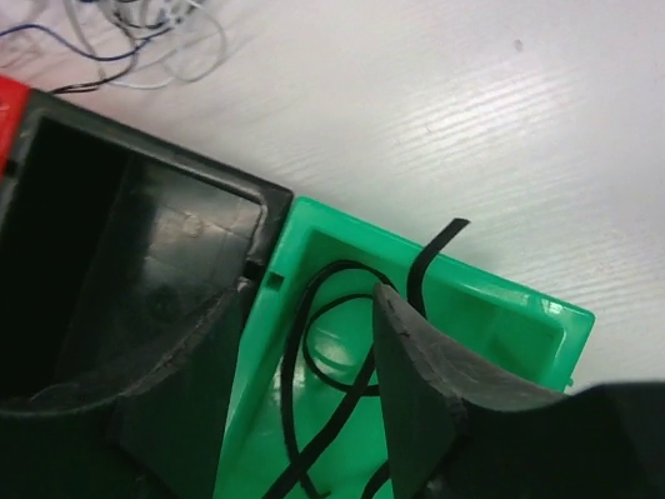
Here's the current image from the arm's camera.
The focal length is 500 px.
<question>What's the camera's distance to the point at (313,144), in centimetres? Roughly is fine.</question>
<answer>Close to 27 cm.</answer>
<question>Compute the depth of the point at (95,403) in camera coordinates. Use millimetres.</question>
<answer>Its depth is about 64 mm.</answer>
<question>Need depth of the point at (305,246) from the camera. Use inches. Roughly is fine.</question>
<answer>7 in from the camera.</answer>
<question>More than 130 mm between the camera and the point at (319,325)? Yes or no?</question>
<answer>yes</answer>
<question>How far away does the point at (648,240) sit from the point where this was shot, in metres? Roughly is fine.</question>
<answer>That's 0.25 m.</answer>
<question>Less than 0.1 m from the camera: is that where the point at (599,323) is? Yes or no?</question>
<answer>no</answer>
